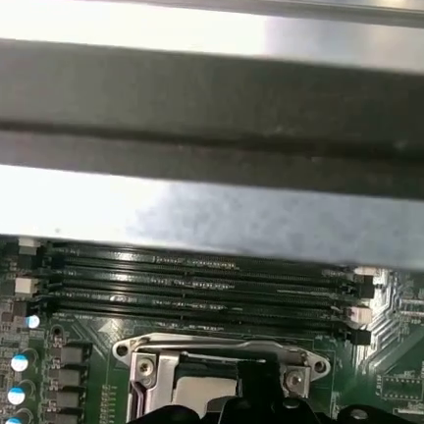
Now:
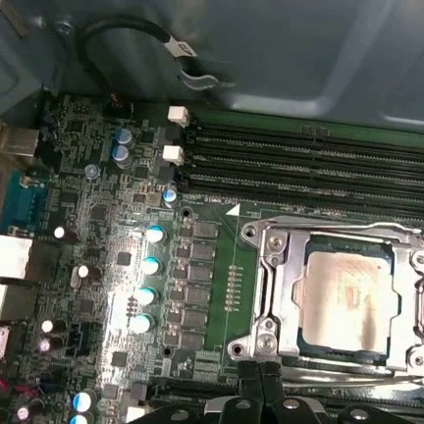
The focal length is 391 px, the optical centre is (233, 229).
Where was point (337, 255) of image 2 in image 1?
[207, 379]
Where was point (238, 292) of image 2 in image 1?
[113, 411]
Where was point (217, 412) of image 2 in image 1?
on the gripper
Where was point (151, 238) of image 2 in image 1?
[16, 366]
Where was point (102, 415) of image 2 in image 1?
out of view
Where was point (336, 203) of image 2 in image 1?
[212, 318]
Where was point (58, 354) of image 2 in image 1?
out of view
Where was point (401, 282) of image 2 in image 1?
hidden
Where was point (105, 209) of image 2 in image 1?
out of view
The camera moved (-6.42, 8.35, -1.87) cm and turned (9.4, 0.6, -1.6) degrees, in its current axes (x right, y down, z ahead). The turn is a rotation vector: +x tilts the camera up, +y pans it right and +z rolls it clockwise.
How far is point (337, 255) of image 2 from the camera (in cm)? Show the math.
Match in image 1: (207, 379)
Lens distortion: small
With the camera's turn undone = (207, 379) rotated by (-9.4, -0.6, 1.6) degrees = (195, 458)
Parallax in y = 458 - 255 = 203 px
Pixels from centre = 458 - 229 = 229 px
Depth = (focal length · move down - pixels from centre · move ahead) / parallax = (391 · 8.35 - 229 · (-1.87)) / 203 = (3264.85 - (-428.23)) / 203 = 3693.08 / 203 = 18.2 cm
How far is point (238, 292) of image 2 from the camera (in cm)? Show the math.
Match in image 1: (113, 411)
Lens distortion: small
With the camera's turn undone = (113, 411) rotated by (-9.4, -0.6, 1.6) degrees = (90, 493)
Parallax in y = 493 - 292 = 201 px
Pixels from centre = 493 - 229 = 264 px
Depth = (focal length · move down - pixels from centre · move ahead) / parallax = (391 · 8.35 - 264 · (-1.87)) / 201 = (3264.85 - (-493.68)) / 201 = 3758.53 / 201 = 18.7 cm
